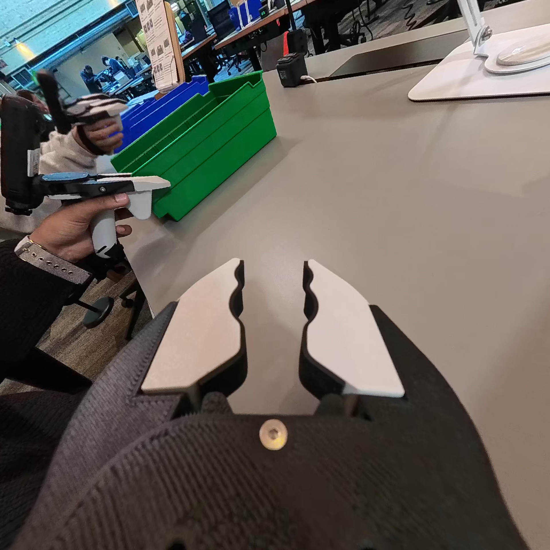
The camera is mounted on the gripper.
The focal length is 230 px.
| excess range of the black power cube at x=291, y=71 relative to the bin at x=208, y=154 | 17.8 centimeters |
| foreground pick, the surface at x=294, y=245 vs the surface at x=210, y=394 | The surface at x=210, y=394 |
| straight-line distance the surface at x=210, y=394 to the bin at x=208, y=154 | 41.7 centimeters |
